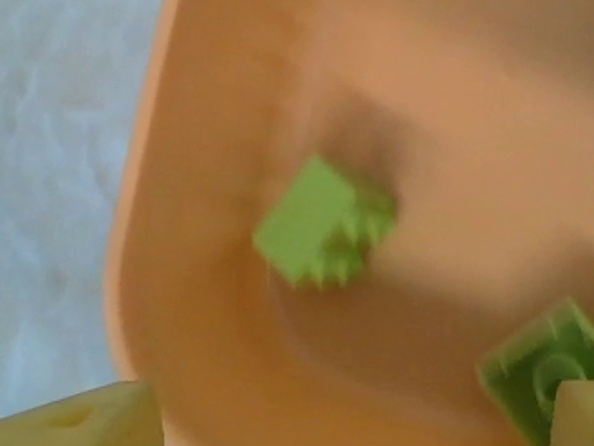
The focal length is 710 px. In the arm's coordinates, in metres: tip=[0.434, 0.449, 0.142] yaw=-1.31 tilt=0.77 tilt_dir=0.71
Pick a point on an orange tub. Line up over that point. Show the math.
Orange tub: at (210, 69)
Going straight down, the gripper lands at: (505, 365)
Error right in the image ≈ -0.076 m
Error up in the image ≈ 0.081 m
Image right, in the arm's axes = (cos(yaw), sin(yaw)) = (cos(-1.31), sin(-1.31)) = (0.258, -0.966)
Image up, in the arm's axes = (-sin(yaw), cos(yaw)) = (0.966, 0.258)
Move = error right × image right + error up × image up = -0.076 × (0.258, -0.966) + 0.081 × (0.966, 0.258) = (0.059, 0.094) m
New position = tip + move = (0.434, 0.449) + (0.059, 0.094) = (0.493, 0.543) m
Length of the move = √(0.059² + 0.094²) = 0.111 m
Lined up already (within 0.02 m)? 0.111 ≥ 0.02, so no
